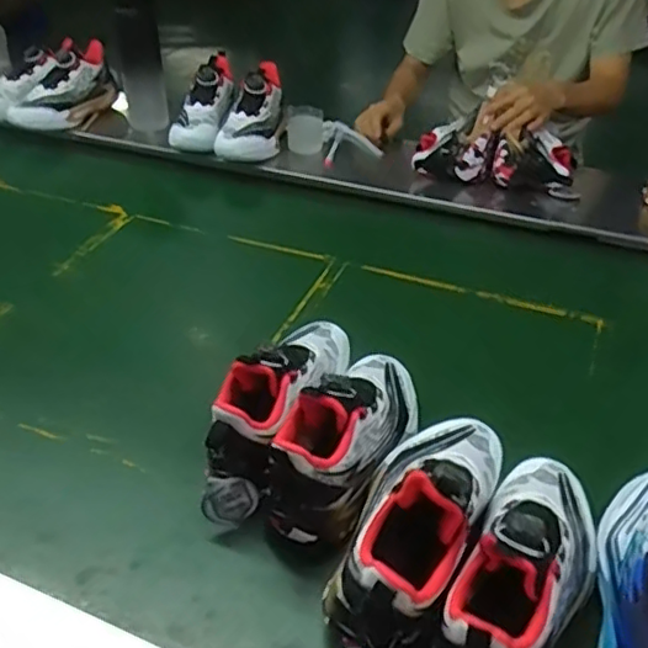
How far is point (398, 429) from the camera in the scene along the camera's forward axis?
69.1 centimetres

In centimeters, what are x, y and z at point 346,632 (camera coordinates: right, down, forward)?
(1.7, 23.1, 52.0)

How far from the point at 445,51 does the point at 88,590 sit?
51.64 inches

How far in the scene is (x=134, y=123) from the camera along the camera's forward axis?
4.362 ft

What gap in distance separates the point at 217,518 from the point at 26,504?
0.622 feet

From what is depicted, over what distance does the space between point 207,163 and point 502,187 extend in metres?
0.508

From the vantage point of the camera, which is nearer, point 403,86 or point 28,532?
point 28,532

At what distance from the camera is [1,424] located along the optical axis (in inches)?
29.69

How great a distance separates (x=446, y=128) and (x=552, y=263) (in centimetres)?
30.4

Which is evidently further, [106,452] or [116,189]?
[116,189]

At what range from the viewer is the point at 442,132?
1.177 meters

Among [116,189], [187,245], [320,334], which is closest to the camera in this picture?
[320,334]

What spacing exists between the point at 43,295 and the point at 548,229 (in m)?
0.770

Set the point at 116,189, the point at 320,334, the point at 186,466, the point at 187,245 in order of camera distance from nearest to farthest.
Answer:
the point at 186,466 → the point at 320,334 → the point at 187,245 → the point at 116,189

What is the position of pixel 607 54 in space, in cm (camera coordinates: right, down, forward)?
(54.8, -51.9, 134.2)

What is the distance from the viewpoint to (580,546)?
564mm

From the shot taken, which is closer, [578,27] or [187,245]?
[187,245]

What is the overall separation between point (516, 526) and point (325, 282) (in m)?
0.546

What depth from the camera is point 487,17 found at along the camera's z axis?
140.2 cm

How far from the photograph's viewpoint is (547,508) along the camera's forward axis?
57.4cm

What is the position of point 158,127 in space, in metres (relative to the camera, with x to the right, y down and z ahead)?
(-0.324, -0.384, 1.360)

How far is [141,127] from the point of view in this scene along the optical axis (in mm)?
1343

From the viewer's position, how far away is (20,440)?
737 millimetres
